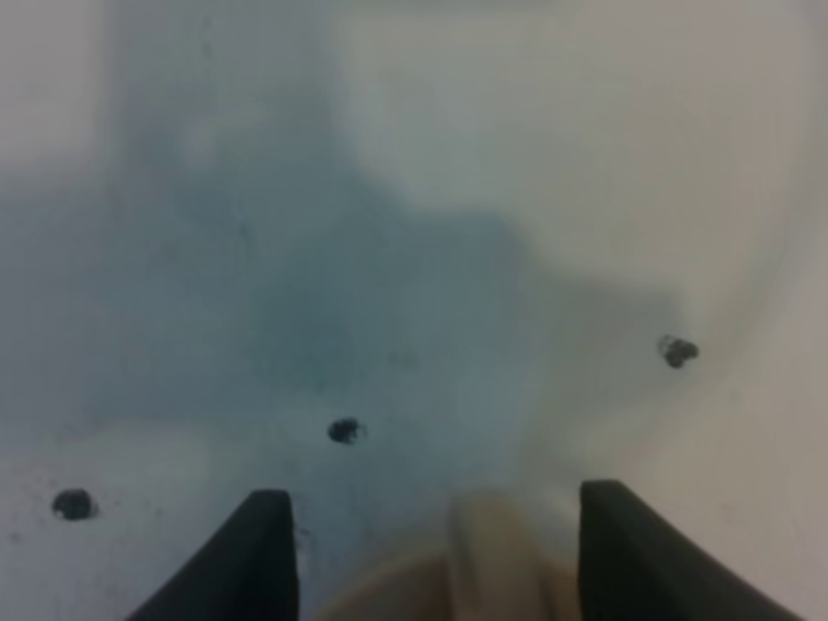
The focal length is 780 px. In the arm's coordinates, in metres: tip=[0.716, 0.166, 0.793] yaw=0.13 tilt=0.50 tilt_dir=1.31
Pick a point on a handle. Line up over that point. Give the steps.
Handle: pixel (494, 553)
Spot straight below the gripper: (391, 467)
Error right in the image: about 0.022 m
Error up in the image: about -0.019 m
Image right, in the arm's axes = (cos(yaw), sin(yaw)) = (cos(0.13), sin(0.13)) = (0.992, 0.130)
Image up, in the arm's axes = (-sin(yaw), cos(yaw)) = (-0.130, 0.992)
Move = error right * image right + error up * image up = 0.022 * (0.992, 0.130) + (-0.019) * (-0.130, 0.992) = (0.024, -0.016) m
New position = tip + move = (0.716, 0.166) + (0.024, -0.016) = (0.740, 0.150) m
Length of the move = sqrt(0.024^2 + (-0.016)^2) = 0.029 m
Lined up before moving (within 0.02 m)? 0.029 >= 0.02, so no
